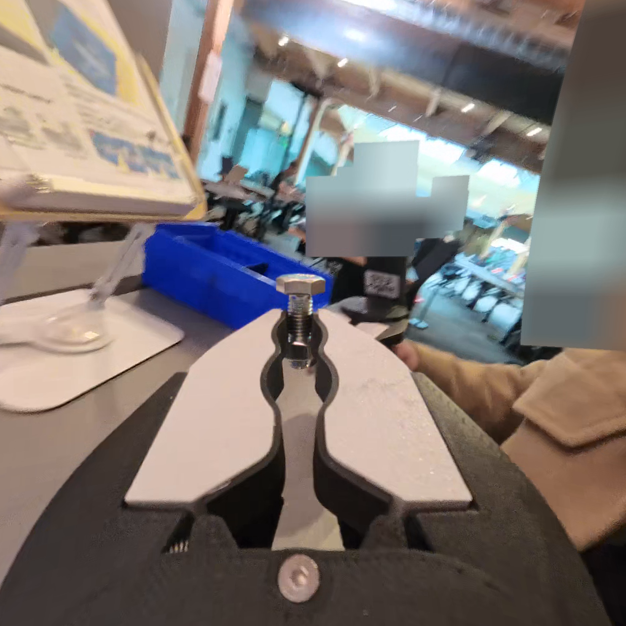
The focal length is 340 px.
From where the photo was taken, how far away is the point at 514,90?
3.816 metres

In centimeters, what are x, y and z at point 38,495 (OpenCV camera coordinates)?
(-18.4, 12.4, 21.0)

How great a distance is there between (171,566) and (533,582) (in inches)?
2.16

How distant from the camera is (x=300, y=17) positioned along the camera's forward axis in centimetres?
413.5

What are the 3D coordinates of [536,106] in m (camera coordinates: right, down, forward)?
(2.290, -2.073, 3.804)

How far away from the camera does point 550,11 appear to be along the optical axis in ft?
11.128

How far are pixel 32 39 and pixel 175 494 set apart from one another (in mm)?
407

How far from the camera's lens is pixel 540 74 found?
12.190 feet

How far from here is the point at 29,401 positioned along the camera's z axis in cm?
27.1

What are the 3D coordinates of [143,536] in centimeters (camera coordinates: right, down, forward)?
(-2.9, 3.8, 5.3)

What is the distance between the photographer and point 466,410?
1.411 feet

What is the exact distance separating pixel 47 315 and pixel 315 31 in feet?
16.023

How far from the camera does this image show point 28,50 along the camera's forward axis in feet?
0.942

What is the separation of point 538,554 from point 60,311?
0.480 metres

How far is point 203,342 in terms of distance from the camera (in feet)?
1.551

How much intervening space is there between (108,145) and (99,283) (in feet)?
0.571

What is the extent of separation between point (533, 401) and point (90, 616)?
0.383 metres

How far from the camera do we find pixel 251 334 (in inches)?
4.27
